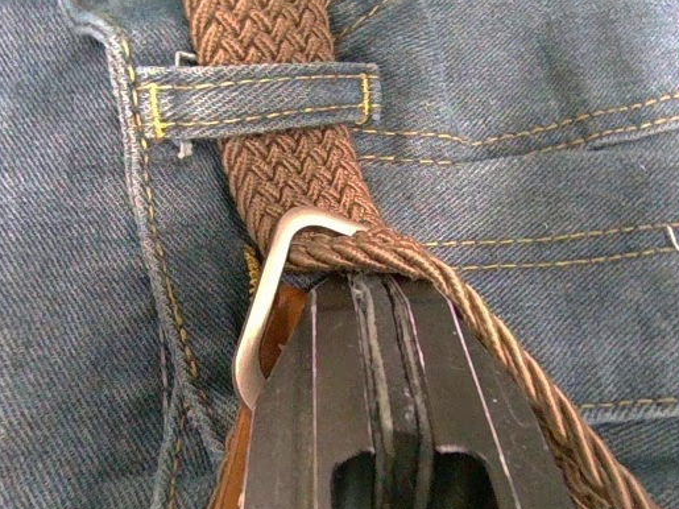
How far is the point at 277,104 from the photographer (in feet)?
0.33

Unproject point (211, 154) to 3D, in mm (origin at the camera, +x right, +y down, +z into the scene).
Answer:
(-26, -20, 104)

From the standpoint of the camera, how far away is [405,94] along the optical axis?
110 mm

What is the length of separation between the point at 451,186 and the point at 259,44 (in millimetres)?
48

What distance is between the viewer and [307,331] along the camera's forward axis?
0.07 m

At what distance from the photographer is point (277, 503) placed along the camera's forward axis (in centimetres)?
5.4

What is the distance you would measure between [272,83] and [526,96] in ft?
0.18

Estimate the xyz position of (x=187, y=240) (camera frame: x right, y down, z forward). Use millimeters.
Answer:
(-29, -3, 99)

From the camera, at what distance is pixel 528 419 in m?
0.06

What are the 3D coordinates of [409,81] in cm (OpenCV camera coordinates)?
(1.5, -3.7, 11.0)

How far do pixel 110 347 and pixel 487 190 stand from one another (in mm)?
80

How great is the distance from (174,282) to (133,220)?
0.050ft

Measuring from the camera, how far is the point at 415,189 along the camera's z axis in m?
0.11

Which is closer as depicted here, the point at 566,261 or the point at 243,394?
the point at 243,394

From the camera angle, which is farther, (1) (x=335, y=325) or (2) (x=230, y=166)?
(2) (x=230, y=166)

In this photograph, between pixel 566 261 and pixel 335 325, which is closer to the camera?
pixel 335 325

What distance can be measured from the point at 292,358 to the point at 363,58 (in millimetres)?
71

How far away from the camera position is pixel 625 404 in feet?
0.31

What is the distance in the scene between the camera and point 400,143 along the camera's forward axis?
109mm

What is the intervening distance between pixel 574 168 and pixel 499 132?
1.8cm

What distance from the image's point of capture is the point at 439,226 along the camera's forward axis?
0.343 ft
